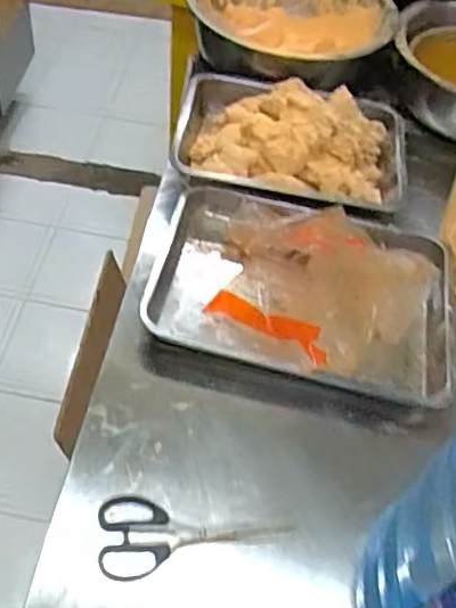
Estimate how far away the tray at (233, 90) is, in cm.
101.3
